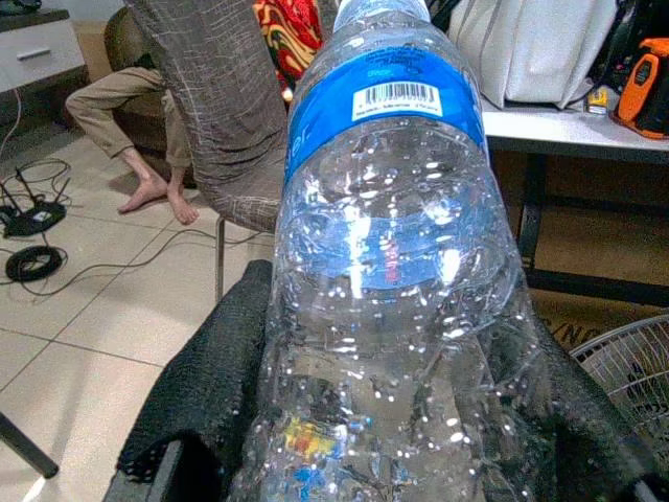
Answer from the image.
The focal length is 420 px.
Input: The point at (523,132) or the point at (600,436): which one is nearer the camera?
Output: The point at (600,436) is nearer the lens.
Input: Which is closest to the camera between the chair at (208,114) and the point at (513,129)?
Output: The point at (513,129), by the look of it.
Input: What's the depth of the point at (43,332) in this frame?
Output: I'd estimate 117.5 cm.
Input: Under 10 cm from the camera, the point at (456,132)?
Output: yes
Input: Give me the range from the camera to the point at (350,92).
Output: The camera is 8.4 cm from the point at (350,92).
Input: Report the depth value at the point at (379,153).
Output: I'd say 7.6 cm.
